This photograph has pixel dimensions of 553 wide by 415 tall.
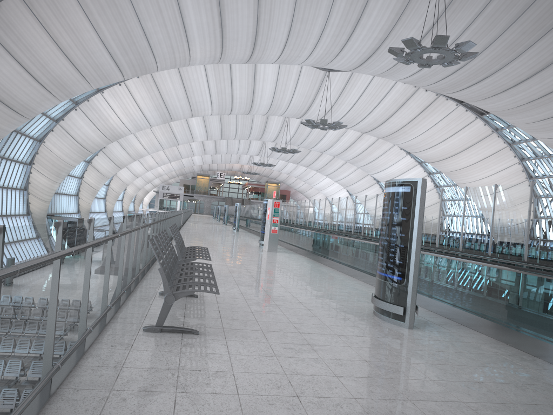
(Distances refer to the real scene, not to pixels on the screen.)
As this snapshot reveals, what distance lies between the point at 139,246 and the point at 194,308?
2.36 metres

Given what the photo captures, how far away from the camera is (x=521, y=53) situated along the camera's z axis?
2798 cm

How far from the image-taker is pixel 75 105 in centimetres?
3984

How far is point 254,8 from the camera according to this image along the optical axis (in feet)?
83.5

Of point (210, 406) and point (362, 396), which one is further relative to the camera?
point (362, 396)

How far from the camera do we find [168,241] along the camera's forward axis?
646 cm

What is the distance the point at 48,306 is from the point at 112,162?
204 ft

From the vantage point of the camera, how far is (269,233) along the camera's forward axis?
16600 millimetres

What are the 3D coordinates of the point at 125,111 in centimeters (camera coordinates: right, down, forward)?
(-1343, -858, 4262)

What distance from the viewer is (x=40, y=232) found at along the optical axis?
278cm

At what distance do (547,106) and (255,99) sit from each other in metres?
24.5

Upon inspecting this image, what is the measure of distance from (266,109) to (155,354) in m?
45.4

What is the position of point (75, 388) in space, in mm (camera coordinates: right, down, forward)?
(-1295, 1170, 3092)

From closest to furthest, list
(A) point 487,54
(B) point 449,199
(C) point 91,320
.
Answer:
1. (C) point 91,320
2. (B) point 449,199
3. (A) point 487,54

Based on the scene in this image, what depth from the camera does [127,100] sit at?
4160 centimetres

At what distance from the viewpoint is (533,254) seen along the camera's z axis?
765 cm

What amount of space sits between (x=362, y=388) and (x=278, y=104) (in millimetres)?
44514

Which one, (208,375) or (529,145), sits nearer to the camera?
(208,375)

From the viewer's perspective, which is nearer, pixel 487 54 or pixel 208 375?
pixel 208 375

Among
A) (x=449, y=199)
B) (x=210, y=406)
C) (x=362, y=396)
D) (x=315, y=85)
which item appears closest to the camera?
(x=210, y=406)

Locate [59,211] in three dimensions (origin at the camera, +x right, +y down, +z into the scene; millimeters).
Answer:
(-24022, 448, 52927)

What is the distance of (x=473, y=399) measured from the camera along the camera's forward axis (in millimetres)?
3610

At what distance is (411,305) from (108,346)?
143 inches
